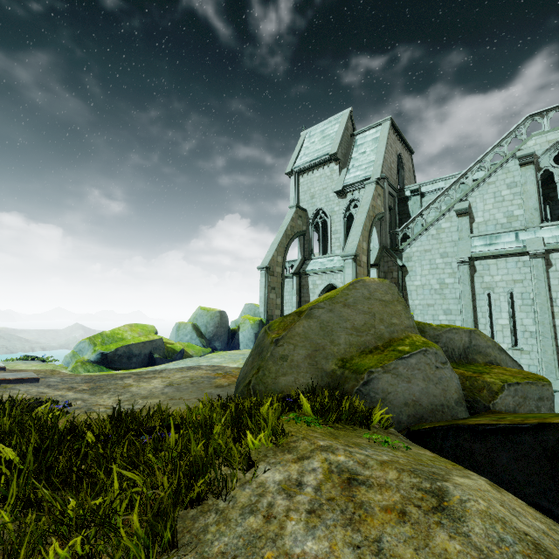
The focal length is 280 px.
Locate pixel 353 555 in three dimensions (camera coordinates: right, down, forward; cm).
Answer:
(45, 168, 170)

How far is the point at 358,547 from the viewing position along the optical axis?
175 centimetres

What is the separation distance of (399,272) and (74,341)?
3551 inches

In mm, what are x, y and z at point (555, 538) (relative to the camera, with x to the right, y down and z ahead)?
(2001, 1875, 2023)

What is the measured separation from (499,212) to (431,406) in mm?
15766

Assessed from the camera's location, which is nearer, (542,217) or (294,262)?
(542,217)

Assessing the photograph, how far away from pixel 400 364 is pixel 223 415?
4252 mm

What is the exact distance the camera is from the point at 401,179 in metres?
25.6

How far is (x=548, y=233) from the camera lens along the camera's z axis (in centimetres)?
1441

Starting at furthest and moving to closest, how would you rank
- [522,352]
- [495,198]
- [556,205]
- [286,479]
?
[556,205]
[495,198]
[522,352]
[286,479]

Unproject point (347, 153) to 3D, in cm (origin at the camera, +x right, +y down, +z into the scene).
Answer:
(591, -1101, 2439)

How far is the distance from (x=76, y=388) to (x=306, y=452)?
301 inches

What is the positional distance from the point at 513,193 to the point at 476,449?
58.8ft

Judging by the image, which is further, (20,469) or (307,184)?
(307,184)

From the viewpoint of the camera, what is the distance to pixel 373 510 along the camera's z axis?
6.61 feet

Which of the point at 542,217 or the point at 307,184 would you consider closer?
the point at 542,217

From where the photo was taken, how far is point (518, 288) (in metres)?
14.7

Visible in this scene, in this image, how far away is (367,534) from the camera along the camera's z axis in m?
1.83

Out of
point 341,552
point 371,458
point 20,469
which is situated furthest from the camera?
point 20,469

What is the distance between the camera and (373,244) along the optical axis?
20.5 m

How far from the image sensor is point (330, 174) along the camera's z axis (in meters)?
23.8

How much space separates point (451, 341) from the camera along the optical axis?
864cm

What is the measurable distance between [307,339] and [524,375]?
590cm
